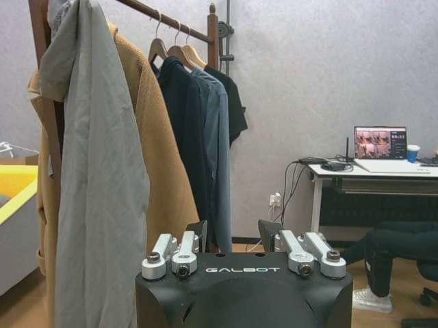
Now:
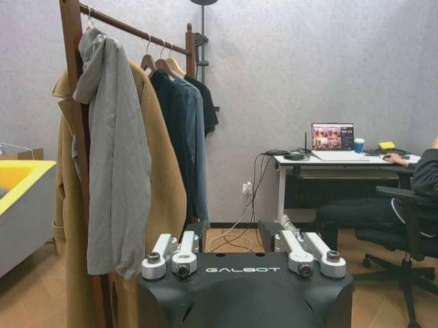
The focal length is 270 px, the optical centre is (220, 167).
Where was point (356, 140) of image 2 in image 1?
[409, 147]
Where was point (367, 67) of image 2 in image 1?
[425, 59]
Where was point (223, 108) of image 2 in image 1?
[249, 109]
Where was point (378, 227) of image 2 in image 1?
out of view
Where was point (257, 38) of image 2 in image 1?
[291, 28]
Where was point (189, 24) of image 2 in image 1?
[212, 5]
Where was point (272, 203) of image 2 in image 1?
[304, 217]
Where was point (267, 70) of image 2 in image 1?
[301, 64]
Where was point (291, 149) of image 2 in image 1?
[328, 156]
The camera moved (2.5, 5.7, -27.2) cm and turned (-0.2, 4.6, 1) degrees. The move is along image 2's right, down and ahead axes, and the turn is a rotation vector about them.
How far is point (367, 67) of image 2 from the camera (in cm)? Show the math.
Same point in image 1: (425, 59)
Lens distortion: small
Corrected for the turn = (425, 59) rotated by (0.2, -4.6, -1) degrees = (391, 61)
Parallax in x = 391 - 367 = 24 px
Pixels from centre = 391 - 220 = 171 px
Depth = (focal length * move right - pixels from centre * move ahead) / parallax = (270 * 2.5 - 171 * (-27.2)) / 24 = (675 - (-4651.2)) / 24 = 5326.2 / 24 = 221.9 cm
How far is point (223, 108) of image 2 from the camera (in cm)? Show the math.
Same point in image 1: (249, 109)
Lens distortion: small
Corrected for the turn = (249, 109) rotated by (0.2, -4.6, -1) degrees = (226, 108)
Parallax in x = 226 - 223 = 3 px, too small to triangulate
Estimated depth ~ 231.4 cm
